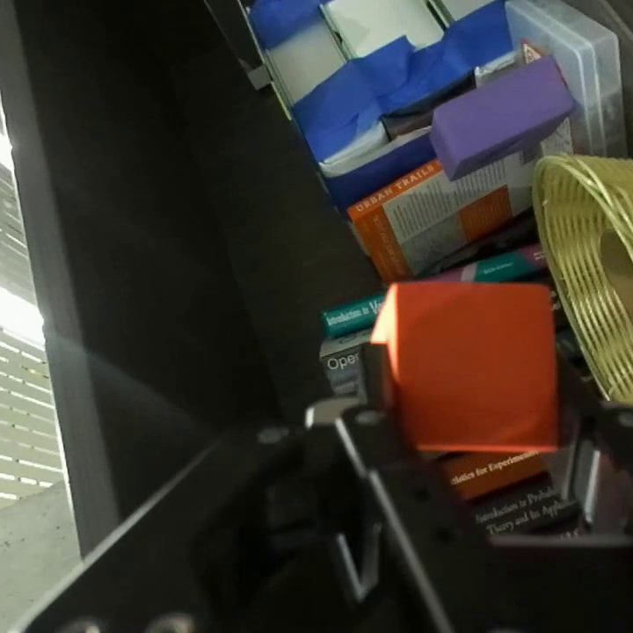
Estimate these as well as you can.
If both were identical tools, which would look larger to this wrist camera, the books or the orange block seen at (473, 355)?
The orange block.

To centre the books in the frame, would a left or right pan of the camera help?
Right.

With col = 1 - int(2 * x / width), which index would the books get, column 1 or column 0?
Column 0.

